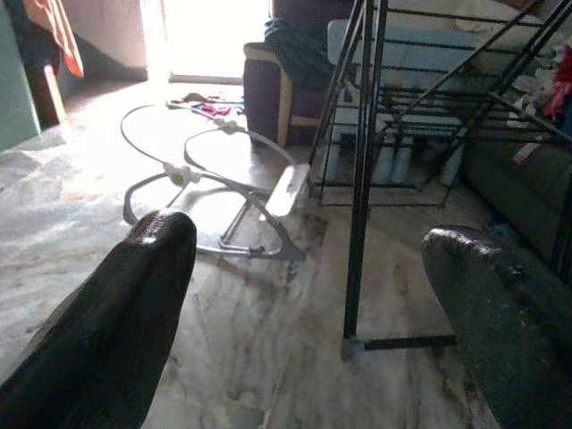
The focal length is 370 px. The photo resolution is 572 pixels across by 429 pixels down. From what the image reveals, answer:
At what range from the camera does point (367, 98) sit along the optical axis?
799 millimetres

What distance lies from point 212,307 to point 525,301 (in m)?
1.029

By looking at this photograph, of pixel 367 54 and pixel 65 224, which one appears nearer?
pixel 367 54

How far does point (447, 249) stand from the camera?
9.1 centimetres

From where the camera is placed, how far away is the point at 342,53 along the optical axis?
3.316 ft

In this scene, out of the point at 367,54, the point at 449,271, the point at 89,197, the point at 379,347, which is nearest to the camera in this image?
the point at 449,271

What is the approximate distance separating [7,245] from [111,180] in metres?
0.431

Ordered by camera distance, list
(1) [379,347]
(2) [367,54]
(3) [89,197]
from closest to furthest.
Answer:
(2) [367,54] < (1) [379,347] < (3) [89,197]

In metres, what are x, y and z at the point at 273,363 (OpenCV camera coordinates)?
(-0.046, 0.371, 0.914)

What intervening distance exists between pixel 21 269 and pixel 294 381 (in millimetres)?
858

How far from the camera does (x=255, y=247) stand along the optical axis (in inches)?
47.19

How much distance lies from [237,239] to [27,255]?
0.643 m

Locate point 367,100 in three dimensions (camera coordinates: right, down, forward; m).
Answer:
(0.167, -0.251, 0.801)

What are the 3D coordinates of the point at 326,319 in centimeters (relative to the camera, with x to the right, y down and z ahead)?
(9.9, 29.6, 103.6)

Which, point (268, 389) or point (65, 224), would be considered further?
point (65, 224)

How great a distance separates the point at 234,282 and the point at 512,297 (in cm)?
107.9

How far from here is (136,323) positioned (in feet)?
0.221

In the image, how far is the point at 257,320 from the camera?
3.311 feet

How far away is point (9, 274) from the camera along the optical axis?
1050 mm

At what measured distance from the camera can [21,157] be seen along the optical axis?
5.045 feet

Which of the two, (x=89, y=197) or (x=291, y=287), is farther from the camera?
(x=89, y=197)

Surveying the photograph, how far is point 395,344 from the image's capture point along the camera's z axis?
942 mm

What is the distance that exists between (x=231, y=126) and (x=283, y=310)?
0.684 m
